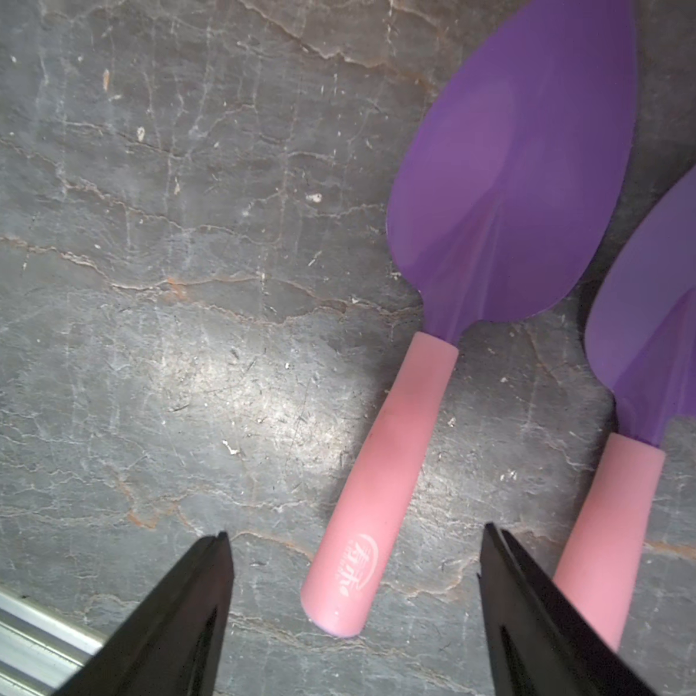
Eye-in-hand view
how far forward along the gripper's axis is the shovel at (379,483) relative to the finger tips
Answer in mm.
About 42 millimetres.
